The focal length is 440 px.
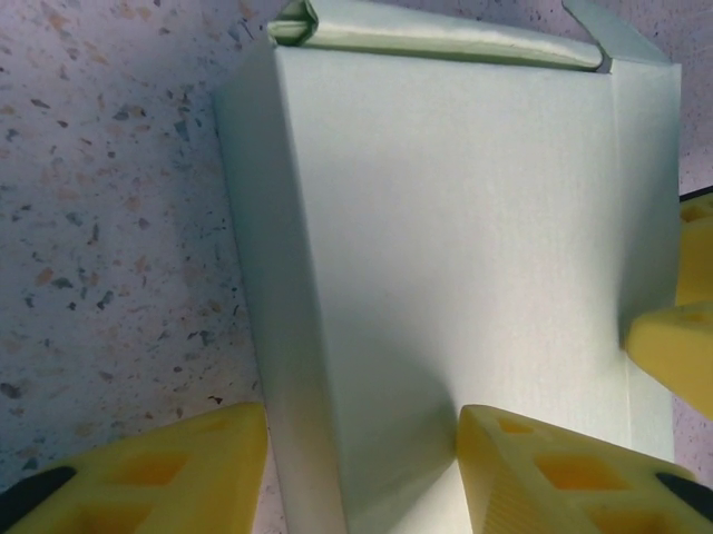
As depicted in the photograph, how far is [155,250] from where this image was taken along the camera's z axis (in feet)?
0.307

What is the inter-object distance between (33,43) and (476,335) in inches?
4.12

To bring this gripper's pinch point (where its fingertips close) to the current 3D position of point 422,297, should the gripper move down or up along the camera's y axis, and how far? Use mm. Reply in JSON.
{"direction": "up", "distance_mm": 28}

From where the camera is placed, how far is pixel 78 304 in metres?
0.085

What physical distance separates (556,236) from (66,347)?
0.114m

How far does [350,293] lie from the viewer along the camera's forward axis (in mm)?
78

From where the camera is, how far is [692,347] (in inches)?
4.40

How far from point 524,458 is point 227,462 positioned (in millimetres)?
47

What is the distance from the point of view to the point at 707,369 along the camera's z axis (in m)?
0.110

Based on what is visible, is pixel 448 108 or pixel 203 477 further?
pixel 448 108

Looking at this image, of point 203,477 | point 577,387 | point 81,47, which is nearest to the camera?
point 203,477

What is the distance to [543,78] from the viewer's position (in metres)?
0.105

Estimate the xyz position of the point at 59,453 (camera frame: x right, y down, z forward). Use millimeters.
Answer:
(-58, 37, 84)

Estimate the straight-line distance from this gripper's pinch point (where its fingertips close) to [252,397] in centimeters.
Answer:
3.1

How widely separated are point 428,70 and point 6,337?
0.310 ft

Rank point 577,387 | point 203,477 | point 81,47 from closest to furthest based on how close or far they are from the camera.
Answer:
1. point 203,477
2. point 81,47
3. point 577,387

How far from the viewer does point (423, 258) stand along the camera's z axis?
0.285 feet

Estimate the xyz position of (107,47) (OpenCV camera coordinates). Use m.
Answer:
(-0.051, -0.045, 0.087)

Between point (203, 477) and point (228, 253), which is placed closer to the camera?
point (203, 477)

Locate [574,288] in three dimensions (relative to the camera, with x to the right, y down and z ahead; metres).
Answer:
(0.058, 0.006, 0.115)

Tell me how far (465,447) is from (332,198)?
5.7 cm

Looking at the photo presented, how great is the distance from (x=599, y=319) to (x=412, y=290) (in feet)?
0.230

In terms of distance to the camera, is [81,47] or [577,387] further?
[577,387]

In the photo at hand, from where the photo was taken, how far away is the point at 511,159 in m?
0.100

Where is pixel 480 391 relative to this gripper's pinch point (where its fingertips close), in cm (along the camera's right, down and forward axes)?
(2.7, -0.6, 0.4)

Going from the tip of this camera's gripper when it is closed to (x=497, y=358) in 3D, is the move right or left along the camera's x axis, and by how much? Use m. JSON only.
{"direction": "right", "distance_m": 0.031}

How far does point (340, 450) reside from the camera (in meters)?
0.078
